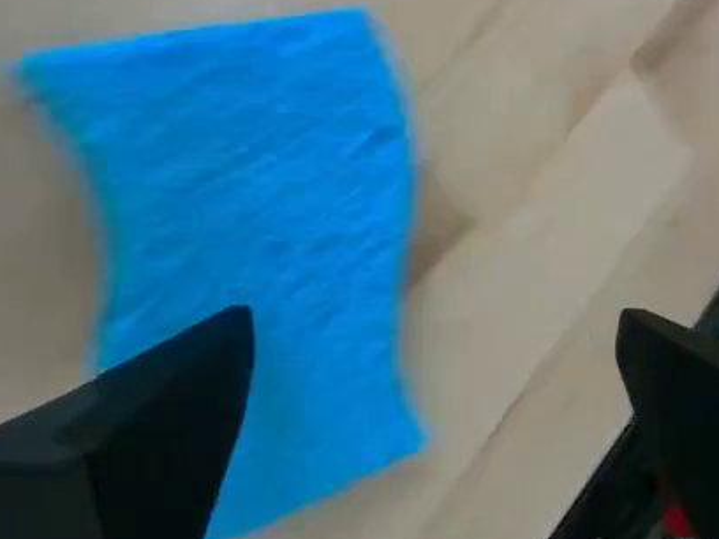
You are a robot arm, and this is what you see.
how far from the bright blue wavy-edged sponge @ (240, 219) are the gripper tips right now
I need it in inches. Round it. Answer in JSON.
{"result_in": 2}
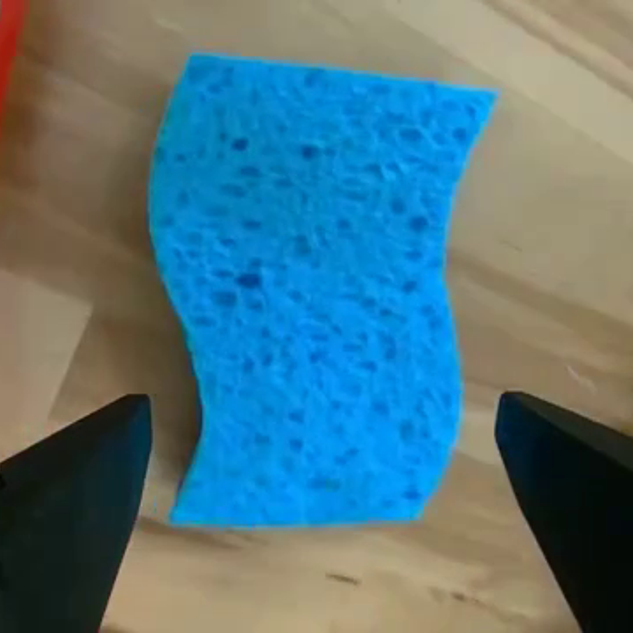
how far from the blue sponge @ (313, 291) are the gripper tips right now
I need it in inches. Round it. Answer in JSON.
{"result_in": 1}
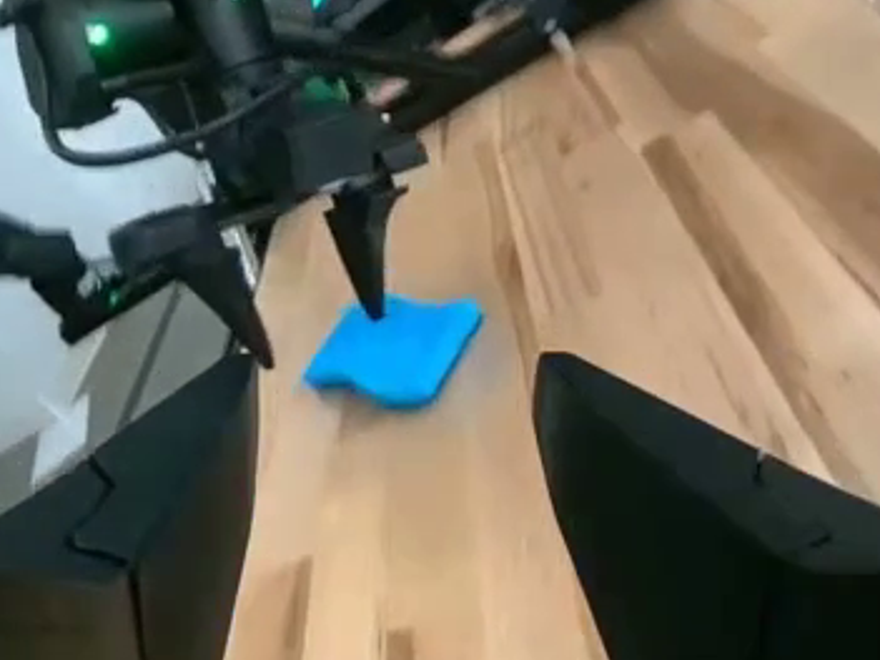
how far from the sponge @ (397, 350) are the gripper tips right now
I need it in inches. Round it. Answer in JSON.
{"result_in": 14}
